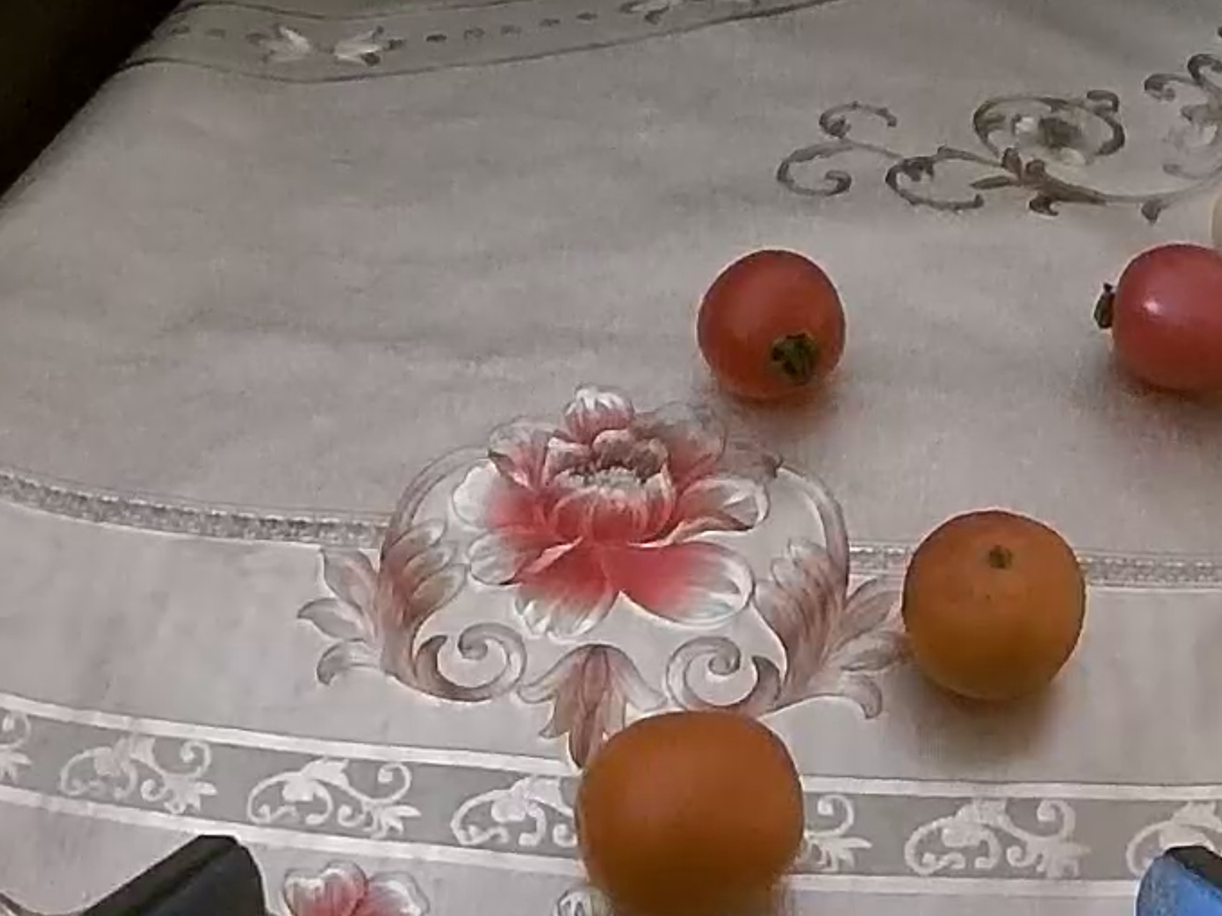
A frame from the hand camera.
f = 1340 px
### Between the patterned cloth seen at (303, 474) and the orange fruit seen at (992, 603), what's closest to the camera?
orange fruit

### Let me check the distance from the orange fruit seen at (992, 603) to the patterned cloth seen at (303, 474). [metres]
0.134

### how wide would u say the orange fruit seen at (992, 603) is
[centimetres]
3.0

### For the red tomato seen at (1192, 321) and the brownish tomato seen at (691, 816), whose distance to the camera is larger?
red tomato

